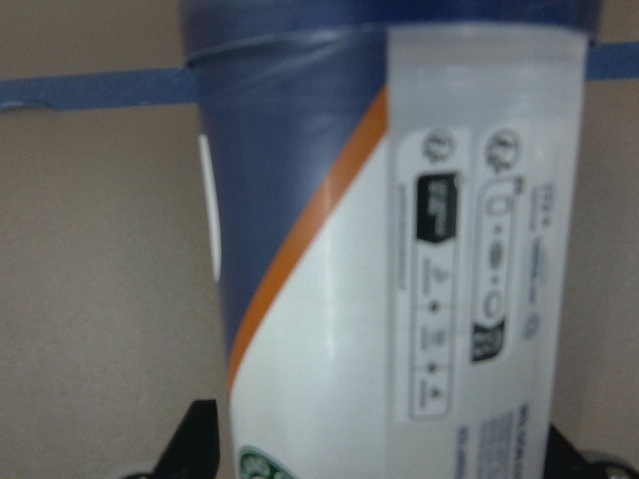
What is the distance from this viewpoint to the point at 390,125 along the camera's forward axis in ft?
0.211

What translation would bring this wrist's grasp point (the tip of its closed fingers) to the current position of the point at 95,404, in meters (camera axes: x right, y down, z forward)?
(-0.091, -0.001, 0.001)

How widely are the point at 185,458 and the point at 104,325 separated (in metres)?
0.062

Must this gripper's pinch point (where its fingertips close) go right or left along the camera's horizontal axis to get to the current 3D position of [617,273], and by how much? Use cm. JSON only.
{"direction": "right", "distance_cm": 8.0}

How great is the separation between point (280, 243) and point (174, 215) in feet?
0.265

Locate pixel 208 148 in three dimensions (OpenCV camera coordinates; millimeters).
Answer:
(-20, -17, 83)

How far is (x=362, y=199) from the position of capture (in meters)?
0.067

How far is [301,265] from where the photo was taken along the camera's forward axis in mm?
73

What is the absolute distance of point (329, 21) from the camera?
0.200 ft

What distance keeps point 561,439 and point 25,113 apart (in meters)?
0.174

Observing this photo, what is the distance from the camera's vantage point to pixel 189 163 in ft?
0.457

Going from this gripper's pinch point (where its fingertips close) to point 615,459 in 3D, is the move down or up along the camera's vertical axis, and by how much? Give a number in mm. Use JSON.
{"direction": "down", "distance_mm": 18}

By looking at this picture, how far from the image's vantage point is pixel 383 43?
61 millimetres

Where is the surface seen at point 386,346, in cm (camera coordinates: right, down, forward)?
(1.0, 1.7, 7.3)

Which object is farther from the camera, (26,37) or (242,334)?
(26,37)

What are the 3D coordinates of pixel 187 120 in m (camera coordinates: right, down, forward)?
(-0.039, -0.036, 0.136)

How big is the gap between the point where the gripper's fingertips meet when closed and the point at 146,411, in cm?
7.3

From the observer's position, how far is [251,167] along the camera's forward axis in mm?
73

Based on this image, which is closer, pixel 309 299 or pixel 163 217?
pixel 309 299

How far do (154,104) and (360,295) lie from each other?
0.319 feet

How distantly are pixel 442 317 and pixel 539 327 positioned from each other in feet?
0.068

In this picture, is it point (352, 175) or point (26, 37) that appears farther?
point (26, 37)

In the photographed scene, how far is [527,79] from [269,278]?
0.160 ft

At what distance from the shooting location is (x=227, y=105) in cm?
7.3

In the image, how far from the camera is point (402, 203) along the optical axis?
0.067 meters
